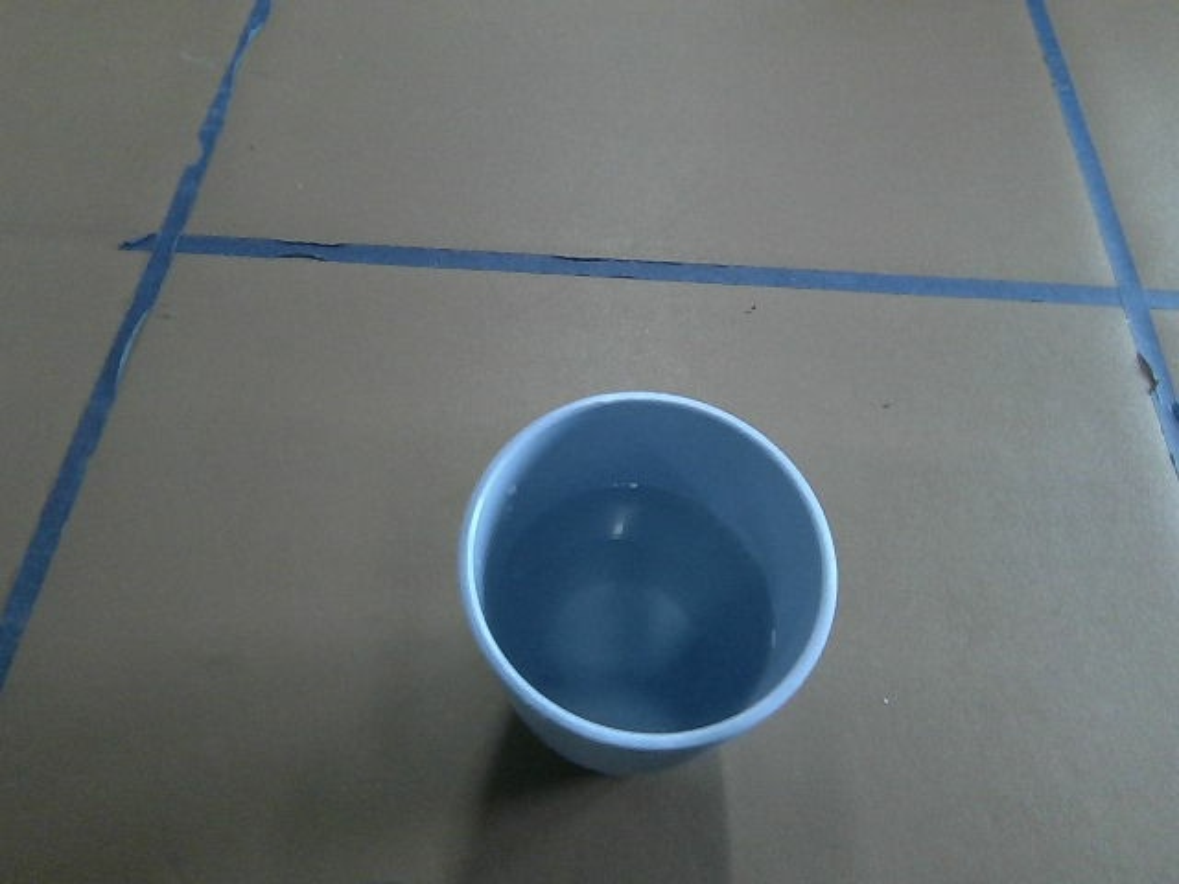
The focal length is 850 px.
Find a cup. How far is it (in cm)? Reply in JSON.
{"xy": [649, 551], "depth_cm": 25.6}
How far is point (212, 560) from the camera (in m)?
0.28
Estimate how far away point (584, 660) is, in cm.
25.9
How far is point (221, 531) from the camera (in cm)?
28.9
